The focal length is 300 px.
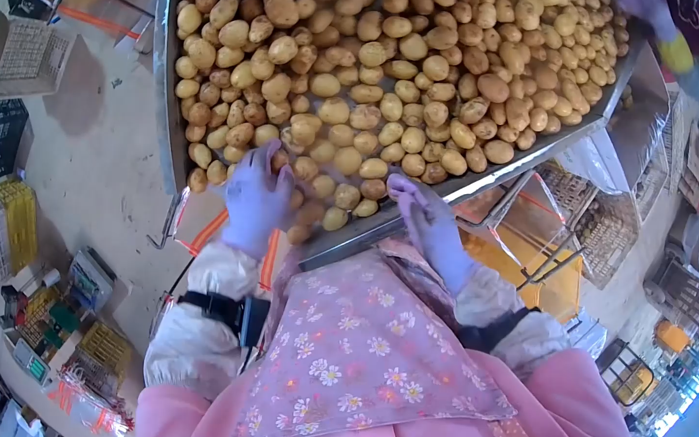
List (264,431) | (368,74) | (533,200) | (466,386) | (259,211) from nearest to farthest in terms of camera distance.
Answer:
1. (264,431)
2. (466,386)
3. (259,211)
4. (368,74)
5. (533,200)

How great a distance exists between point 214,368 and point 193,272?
12.1 cm

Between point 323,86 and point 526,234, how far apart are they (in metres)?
0.817

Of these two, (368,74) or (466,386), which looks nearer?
(466,386)

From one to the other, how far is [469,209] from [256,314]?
955 millimetres

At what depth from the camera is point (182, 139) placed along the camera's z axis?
0.435 m

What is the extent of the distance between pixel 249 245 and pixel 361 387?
0.777 feet

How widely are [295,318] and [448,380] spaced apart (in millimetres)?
179

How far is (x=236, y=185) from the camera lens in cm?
38.4

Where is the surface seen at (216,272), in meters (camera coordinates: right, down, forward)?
(-0.164, 0.067, 0.338)

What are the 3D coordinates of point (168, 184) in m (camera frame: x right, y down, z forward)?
(-0.290, -0.053, 0.414)

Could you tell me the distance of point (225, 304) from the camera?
0.336 meters

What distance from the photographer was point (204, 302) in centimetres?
32.5

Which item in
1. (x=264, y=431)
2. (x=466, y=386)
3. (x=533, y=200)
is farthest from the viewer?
(x=533, y=200)

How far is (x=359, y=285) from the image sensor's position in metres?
0.349

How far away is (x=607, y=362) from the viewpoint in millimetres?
1915

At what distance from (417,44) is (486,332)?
0.426 meters

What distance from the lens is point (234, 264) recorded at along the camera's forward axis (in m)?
0.353

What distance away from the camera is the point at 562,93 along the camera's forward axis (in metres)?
0.432

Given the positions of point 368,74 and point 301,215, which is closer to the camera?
point 368,74

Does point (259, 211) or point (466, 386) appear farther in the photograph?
point (259, 211)

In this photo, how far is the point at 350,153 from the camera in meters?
0.473

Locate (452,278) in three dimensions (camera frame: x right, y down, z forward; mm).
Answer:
(137, 80, 378)
